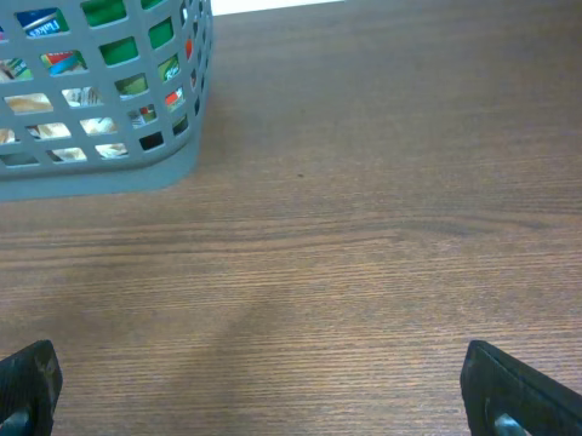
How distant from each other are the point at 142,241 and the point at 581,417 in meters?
0.27

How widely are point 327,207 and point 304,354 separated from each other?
113 millimetres

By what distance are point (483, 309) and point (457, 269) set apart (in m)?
0.03

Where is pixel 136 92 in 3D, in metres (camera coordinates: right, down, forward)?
(-0.100, -0.081, 0.246)

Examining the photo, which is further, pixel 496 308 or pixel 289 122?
pixel 289 122

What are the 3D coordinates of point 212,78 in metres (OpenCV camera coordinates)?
(-0.087, -0.155, 0.429)

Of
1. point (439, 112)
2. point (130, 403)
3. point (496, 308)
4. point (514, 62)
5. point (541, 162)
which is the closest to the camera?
point (130, 403)

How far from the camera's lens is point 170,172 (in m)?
0.31

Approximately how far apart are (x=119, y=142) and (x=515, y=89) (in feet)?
1.17

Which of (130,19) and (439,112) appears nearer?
(130,19)

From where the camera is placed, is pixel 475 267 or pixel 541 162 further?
pixel 541 162

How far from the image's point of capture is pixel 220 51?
469mm

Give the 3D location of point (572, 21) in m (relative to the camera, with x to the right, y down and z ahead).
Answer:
(0.318, -0.223, 0.464)

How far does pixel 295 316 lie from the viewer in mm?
238

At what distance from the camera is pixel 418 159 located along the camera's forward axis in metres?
0.32

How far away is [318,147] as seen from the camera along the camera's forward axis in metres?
0.34

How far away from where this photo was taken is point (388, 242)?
27.1cm

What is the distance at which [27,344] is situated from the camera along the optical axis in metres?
0.23

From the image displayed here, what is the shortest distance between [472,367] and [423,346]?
0.452 feet

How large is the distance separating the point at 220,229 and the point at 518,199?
0.705 ft

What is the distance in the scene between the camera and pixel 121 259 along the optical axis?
271 millimetres

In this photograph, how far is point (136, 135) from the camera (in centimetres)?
26.3

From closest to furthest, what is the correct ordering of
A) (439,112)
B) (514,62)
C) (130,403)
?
(130,403) < (439,112) < (514,62)
